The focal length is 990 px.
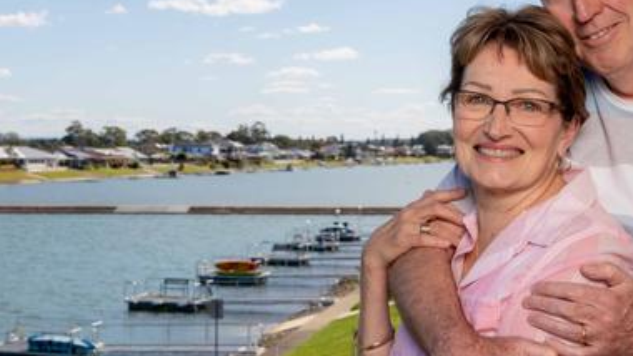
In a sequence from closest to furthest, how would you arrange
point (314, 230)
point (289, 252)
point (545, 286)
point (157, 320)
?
point (545, 286) → point (157, 320) → point (289, 252) → point (314, 230)

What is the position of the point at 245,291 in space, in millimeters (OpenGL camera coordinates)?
(-2950, -4794, -42618)

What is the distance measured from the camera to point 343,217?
7415 centimetres

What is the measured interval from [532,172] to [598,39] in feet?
0.88

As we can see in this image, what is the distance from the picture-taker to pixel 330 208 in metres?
76.4

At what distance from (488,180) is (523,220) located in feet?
0.30

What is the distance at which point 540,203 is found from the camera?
1.73 meters

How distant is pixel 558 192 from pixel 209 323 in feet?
111

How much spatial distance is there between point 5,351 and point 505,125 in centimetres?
3255

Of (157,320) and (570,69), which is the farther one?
(157,320)

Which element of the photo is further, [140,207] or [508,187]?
[140,207]

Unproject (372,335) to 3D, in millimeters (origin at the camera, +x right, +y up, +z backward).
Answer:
(109, -305, -1942)

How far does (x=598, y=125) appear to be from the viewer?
177 cm

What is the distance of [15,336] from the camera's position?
115 ft

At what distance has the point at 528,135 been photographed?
1690 mm

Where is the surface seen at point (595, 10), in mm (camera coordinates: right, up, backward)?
(491, 295, -1708)

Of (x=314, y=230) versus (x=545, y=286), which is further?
(x=314, y=230)

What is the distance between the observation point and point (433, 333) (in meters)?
1.64

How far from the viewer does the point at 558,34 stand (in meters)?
1.68

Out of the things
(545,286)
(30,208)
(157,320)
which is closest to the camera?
(545,286)

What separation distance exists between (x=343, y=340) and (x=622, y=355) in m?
19.4

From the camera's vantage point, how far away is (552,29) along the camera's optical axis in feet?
5.50

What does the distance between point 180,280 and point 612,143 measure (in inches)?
1513
